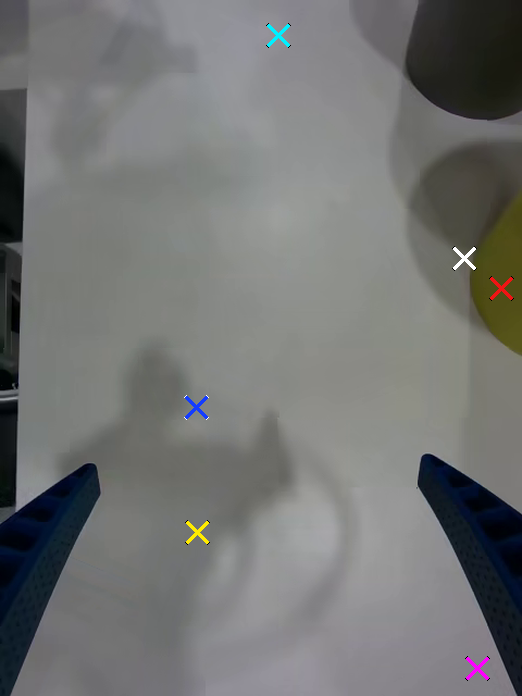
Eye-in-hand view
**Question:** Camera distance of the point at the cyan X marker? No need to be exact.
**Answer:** 48 centimeters

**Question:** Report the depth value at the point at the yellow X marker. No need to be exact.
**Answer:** 34 centimeters

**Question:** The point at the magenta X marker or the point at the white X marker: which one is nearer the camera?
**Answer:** The point at the magenta X marker

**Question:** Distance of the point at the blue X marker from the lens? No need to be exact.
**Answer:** 37 centimeters

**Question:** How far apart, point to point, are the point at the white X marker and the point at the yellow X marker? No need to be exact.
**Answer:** 35 centimeters

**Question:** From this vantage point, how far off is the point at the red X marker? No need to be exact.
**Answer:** 35 centimeters

